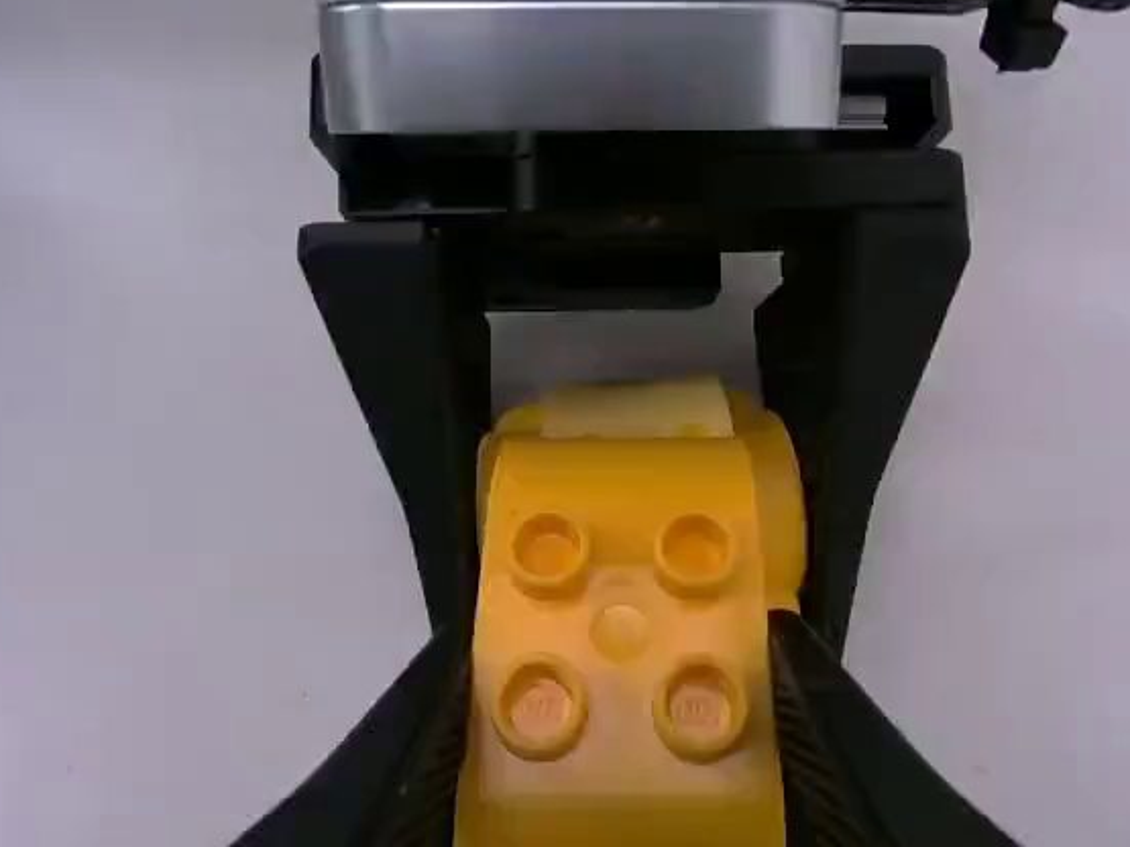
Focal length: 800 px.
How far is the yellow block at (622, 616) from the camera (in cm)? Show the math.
True size ≈ 3.2 cm
Endpoints: (480, 606), (764, 627)
Size in pixels = √((764 − 480)² + (627 − 606)²) = 285 px
Depth = focal length × true size ÷ size in pixels = 800 × 3.2 ÷ 285 = 9.0 cm
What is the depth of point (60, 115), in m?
0.242
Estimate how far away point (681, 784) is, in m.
0.080
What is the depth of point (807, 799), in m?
0.074
